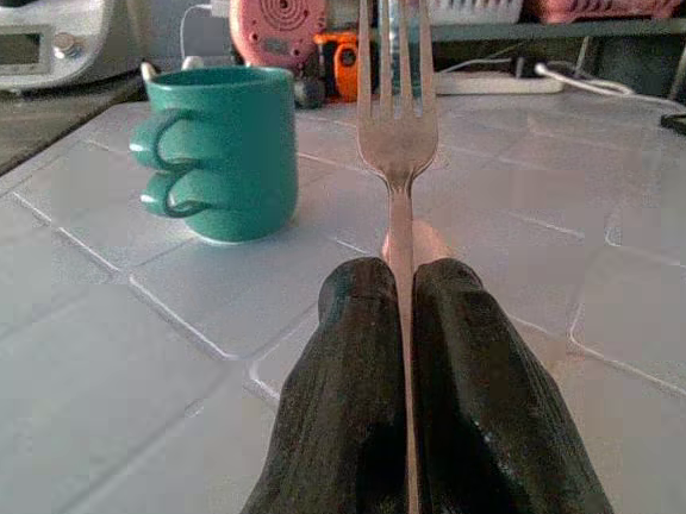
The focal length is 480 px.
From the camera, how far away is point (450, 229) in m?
0.296

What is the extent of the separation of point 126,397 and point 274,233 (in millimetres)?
136

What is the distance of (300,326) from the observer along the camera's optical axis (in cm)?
21.3

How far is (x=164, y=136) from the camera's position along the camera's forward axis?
24.5 centimetres

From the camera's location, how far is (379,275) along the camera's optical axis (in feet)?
0.287

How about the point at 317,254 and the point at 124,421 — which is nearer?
the point at 124,421

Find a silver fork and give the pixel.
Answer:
(391, 112)

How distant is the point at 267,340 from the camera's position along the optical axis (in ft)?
0.675

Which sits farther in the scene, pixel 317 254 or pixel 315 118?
pixel 315 118

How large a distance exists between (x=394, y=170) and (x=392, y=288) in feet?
0.166

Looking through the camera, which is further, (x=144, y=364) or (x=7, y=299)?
(x=7, y=299)

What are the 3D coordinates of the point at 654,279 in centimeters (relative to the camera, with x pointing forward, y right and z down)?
(24.4, 16.0, 1.1)

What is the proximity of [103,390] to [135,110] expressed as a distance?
557 millimetres

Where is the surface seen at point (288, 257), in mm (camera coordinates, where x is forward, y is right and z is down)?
(266, -30, 0)

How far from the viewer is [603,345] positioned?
20.0 cm

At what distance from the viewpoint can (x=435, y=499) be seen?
67 mm

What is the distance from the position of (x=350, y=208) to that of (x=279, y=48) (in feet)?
1.317

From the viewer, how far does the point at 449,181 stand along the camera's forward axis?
0.368 meters
